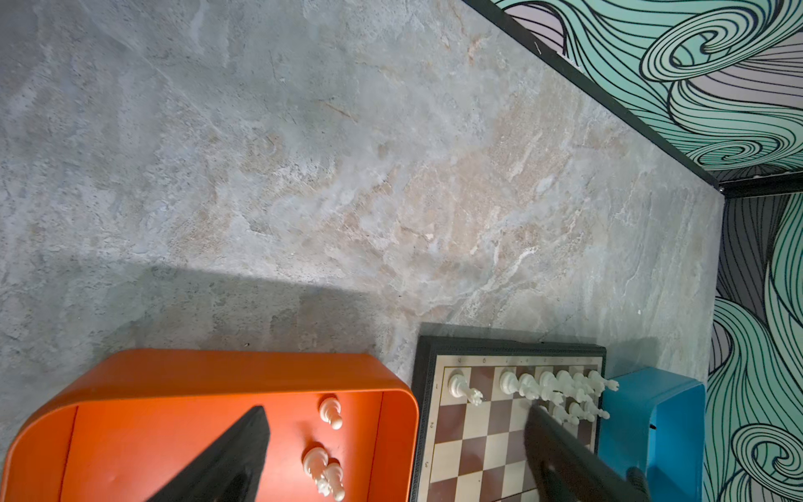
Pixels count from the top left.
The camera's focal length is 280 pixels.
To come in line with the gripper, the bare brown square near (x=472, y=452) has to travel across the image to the left.
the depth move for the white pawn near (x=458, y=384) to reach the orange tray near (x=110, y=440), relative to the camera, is closer
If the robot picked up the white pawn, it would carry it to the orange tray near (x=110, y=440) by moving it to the left in the frame.
